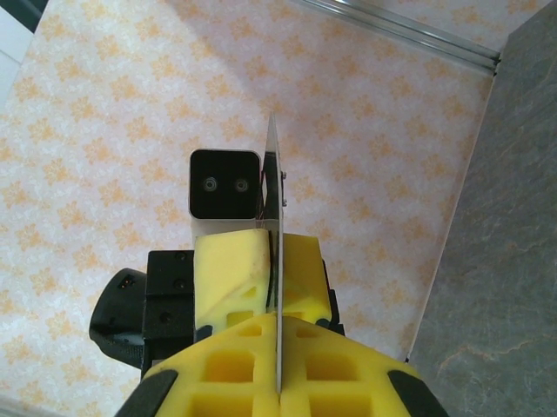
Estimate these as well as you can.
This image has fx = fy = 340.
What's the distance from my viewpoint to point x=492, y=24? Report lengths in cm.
65.8
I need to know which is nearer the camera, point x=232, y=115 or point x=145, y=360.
point x=145, y=360
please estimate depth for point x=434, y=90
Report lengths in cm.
74.1
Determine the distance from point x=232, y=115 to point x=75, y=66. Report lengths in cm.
34.9
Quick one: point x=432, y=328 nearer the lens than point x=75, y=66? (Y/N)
Y.
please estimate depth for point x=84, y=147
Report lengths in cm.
70.0
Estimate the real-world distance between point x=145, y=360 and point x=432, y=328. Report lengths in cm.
53.7
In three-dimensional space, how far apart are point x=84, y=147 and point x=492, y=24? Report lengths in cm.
85.3
